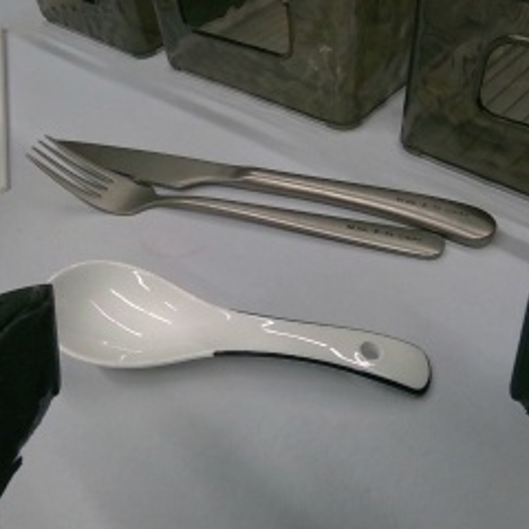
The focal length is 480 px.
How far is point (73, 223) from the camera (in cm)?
23.0
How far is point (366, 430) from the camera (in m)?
0.14
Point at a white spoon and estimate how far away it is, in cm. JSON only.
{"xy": [133, 325], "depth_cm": 17.6}
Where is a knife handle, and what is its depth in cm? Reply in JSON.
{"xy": [441, 214], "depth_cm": 19.1}
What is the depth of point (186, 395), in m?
0.16
